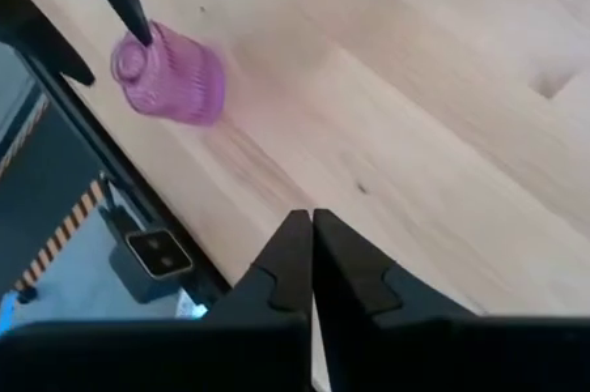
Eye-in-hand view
How long is it, the ribbed pink vase?
1) 88 mm
2) 48 mm
1)
What's the range from the camera to the ribbed pink vase?
1) 566 mm
2) 141 mm
3) 282 mm
3)
